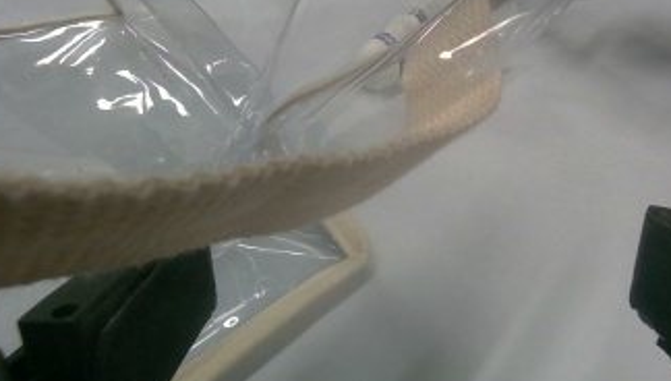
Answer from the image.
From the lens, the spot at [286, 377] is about 0.147 m away.
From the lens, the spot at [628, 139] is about 0.246 m away.
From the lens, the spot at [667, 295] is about 0.072 m away.
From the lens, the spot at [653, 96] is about 0.279 m away.
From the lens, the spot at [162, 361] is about 0.075 m away.
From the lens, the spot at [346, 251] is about 0.176 m away.
